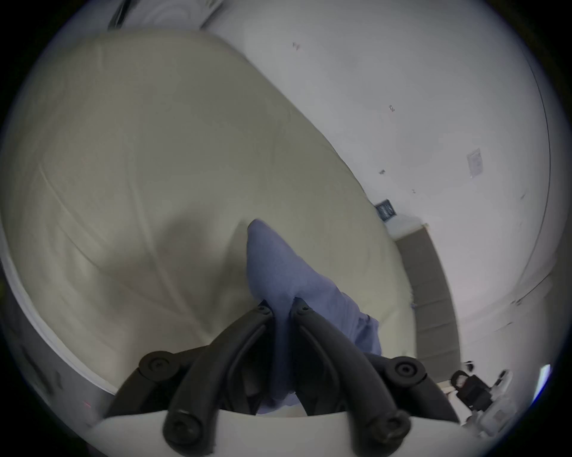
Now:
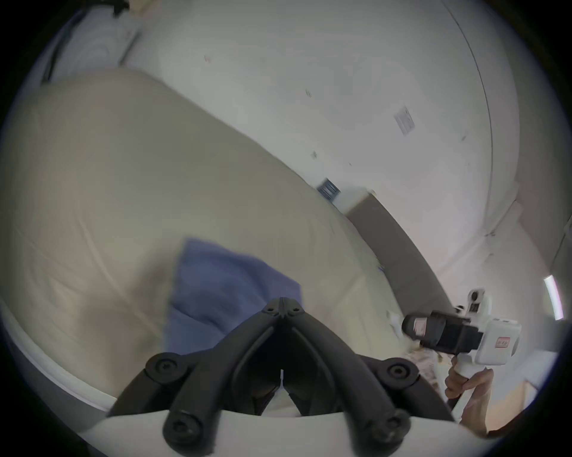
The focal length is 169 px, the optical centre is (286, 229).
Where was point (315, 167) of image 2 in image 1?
[380, 184]
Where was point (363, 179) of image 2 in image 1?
[421, 209]
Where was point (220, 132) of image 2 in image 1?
[300, 124]
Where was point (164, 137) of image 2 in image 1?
[249, 113]
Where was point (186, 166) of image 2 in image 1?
[270, 151]
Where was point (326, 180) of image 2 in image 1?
[386, 201]
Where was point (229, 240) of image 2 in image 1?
[304, 247]
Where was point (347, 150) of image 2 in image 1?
[415, 175]
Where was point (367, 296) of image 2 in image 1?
[395, 331]
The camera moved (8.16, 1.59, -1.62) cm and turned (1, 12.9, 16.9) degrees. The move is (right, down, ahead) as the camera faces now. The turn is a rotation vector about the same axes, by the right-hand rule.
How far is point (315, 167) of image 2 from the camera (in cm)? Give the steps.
Same point in image 1: (380, 184)
Lens distortion: too large to triangulate
Depth by eye ≈ 120.6 cm
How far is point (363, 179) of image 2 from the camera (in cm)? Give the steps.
Same point in image 1: (421, 209)
Lens distortion: too large to triangulate
Depth by eye ≈ 132.2 cm
